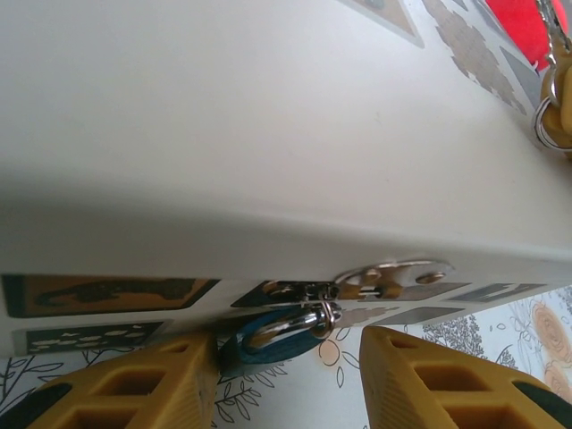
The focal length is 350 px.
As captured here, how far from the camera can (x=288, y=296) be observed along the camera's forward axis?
6.8 centimetres

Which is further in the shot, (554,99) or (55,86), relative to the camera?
(554,99)

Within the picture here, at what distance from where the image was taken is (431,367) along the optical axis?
7.1cm

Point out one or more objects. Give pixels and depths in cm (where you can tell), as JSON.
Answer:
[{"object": "padlock", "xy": [559, 94]}, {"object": "silver hasp", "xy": [389, 271], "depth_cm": 6.0}]

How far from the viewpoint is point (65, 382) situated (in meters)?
0.065

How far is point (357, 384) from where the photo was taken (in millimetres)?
129

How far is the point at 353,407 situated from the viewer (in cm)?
12.3

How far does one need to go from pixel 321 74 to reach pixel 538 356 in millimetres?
232

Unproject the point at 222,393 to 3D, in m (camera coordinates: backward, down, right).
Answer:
(-0.103, 0.053, -0.017)

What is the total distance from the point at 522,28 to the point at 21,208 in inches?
18.62

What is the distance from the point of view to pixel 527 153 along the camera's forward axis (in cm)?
8.7

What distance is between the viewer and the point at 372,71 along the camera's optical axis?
0.211 ft

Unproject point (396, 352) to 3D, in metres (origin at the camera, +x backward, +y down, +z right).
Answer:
(-0.075, 0.030, 0.024)

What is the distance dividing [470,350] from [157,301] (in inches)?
6.65

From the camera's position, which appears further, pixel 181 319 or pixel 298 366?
pixel 298 366

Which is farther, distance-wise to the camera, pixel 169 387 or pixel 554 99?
pixel 554 99

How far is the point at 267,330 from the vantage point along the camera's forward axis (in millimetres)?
74

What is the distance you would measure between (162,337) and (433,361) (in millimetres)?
62
